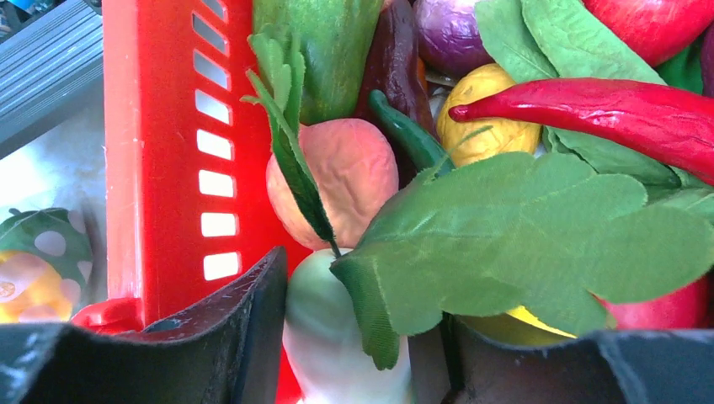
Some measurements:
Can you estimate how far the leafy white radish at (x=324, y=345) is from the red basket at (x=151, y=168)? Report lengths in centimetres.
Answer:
7.7 centimeters
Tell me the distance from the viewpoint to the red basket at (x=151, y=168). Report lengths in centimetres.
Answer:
11.2 centimeters
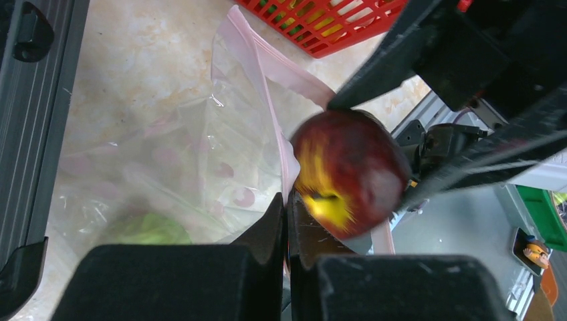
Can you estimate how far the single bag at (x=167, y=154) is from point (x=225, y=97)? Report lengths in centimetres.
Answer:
10.8 centimeters
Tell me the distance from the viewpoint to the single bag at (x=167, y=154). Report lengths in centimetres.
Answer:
36.1 centimeters
